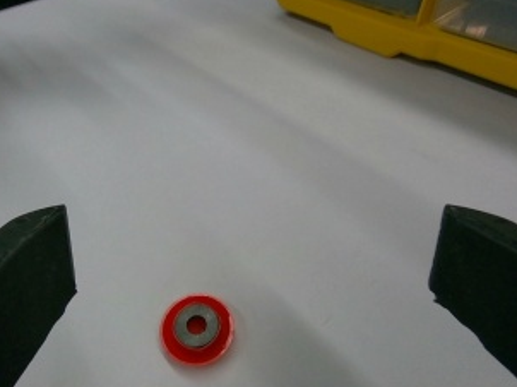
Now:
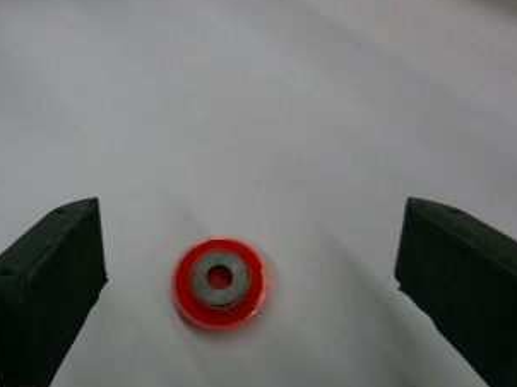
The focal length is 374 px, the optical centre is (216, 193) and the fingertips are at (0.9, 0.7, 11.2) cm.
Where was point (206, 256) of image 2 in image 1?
[186, 308]
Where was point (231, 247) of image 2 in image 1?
[205, 301]
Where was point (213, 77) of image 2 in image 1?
[190, 166]
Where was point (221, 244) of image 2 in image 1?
[198, 299]
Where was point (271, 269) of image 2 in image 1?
[237, 318]
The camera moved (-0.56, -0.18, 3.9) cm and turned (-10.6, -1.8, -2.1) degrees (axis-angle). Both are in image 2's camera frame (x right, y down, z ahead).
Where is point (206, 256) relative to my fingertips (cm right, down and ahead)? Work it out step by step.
Same point in image 1: (186, 308)
Lens distortion: small
Corrected for the turn = (186, 308) rotated by (10.6, 1.8, 2.1) degrees = (196, 235)
Shift in y = 235 - 256 = -21 px
Pixels from centre = 235 - 193 = 42 px
Depth = (focal length · move down - pixels from centre · move ahead) / shift = (374 · (-0.18) - 42 · 3.9) / (-21) = (-67.32 - 163.8) / (-21) = -231.12 / (-21) = 11.0 cm
Right of the camera = (x - centre x) · depth / focal length = (206 - 216) · 11.0 / 374 = -0.3 cm
Down from the camera = (y - centre y) · depth / focal length = (256 - 193) · 11.0 / 374 = 1.9 cm
From the fingertips = (right, down, depth) - fingertips = (-0.3, 1.9, 11.0) - (0.9, 0.7, 11.2) = (-1.2, 1.2, -0.2) cm
Between the fingers? maybe
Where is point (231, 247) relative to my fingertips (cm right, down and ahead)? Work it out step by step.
Same point in image 1: (205, 301)
Lens distortion: small
Corrected for the turn = (205, 301) rotated by (10.6, 1.8, 2.1) degrees = (214, 229)
Shift in y = 229 - 247 = -18 px
Pixels from centre = 229 - 193 = 36 px
Depth = (focal length · move down - pixels from centre · move ahead) / shift = (374 · (-0.18) - 36 · 3.9) / (-18) = (-67.32 - 140.4) / (-18) = -207.72 / (-18) = 11.5 cm
Right of the camera = (x - centre x) · depth / focal length = (231 - 216) · 11.5 / 374 = 0.5 cm
Down from the camera = (y - centre y) · depth / focal length = (247 - 193) · 11.5 / 374 = 1.7 cm
From the fingertips = (right, down, depth) - fingertips = (0.5, 1.7, 11.5) - (0.9, 0.7, 11.2) = (-0.4, 1.0, 0.3) cm
Between the fingers? maybe
